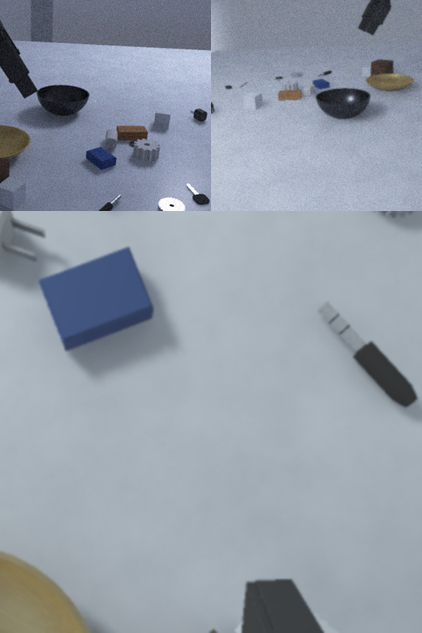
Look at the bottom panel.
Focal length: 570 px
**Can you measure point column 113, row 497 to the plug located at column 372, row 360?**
14.4 cm

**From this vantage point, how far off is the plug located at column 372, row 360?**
30.0 cm

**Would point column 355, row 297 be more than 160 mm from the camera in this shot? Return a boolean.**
True

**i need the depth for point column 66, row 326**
26.9 cm

